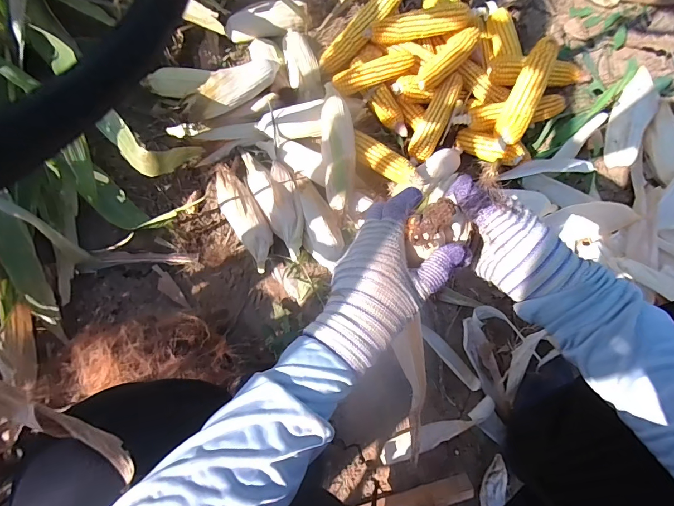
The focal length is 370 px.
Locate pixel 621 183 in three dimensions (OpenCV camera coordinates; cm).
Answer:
(50.4, -12.3, 62.5)

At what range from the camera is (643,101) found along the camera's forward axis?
1.968ft

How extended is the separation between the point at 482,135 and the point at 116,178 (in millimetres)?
715

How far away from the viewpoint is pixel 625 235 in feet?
1.882

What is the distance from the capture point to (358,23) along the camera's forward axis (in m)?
0.734

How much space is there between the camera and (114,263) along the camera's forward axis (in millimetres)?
697

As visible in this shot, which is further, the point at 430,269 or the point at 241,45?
the point at 241,45

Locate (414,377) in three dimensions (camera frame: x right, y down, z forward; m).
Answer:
(0.088, 0.140, 0.410)

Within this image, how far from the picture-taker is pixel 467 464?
0.591 metres

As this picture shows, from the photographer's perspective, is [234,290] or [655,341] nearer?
[655,341]

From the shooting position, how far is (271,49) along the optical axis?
794mm

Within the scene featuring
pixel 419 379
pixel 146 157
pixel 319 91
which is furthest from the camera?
pixel 319 91

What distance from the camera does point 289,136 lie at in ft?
2.384

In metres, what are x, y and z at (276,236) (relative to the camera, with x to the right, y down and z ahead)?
(-0.116, -0.031, 0.712)

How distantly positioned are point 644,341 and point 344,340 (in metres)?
0.207

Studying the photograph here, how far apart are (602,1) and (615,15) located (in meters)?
0.046

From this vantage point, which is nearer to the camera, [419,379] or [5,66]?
[419,379]

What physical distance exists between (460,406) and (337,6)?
0.862 meters

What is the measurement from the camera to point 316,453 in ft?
0.869

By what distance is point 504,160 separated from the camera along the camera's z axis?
0.658 metres

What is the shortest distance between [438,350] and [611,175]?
0.441m

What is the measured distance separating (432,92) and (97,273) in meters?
0.711

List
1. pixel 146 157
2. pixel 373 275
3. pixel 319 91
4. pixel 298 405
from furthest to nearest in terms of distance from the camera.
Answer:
pixel 319 91, pixel 146 157, pixel 373 275, pixel 298 405
